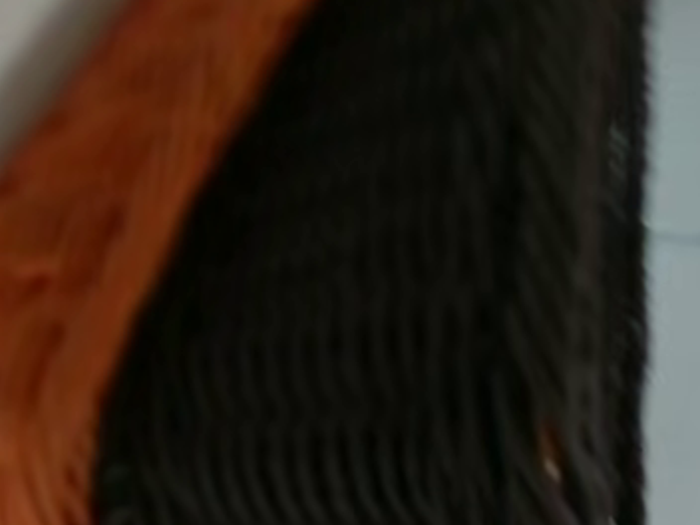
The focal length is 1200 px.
> Give me the range from the camera to the surface at 209,96.
1. 25.8 centimetres
2. 3.1 centimetres
3. 6.3 centimetres
4. 12.7 centimetres
1
> What's the distance to the surface at 34,444 from the camera position?
1. 45.5 centimetres
2. 23.1 centimetres
2
> the camera and the surface at 201,96 less than 50 centimetres apart?
1. No
2. Yes
2
> So how far away from us is the surface at 681,144 in this picture?
1. 41.8 centimetres
2. 64.4 centimetres
2
> Straight-line distance, the surface at 38,303 to the surface at 681,144?
1. 46.6 centimetres
2. 268.6 centimetres
3. 149.8 centimetres
4. 83.5 centimetres
1
> Determine the distance from the surface at 20,60 to the surface at 201,96.
1. 7.8 centimetres
2. 18.4 centimetres
3. 11.9 centimetres
1
